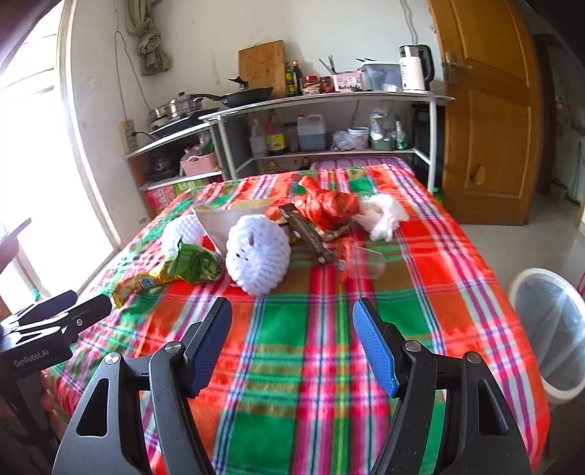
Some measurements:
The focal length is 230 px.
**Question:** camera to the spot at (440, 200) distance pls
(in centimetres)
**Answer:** 101.0 centimetres

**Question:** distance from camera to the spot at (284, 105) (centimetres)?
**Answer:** 91.7 centimetres

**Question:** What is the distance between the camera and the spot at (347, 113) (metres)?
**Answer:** 1.190 metres

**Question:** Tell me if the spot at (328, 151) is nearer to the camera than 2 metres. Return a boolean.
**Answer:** true

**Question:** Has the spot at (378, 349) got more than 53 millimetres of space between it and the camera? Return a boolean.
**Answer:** true

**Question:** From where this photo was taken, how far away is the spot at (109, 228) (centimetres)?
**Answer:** 109.9 centimetres

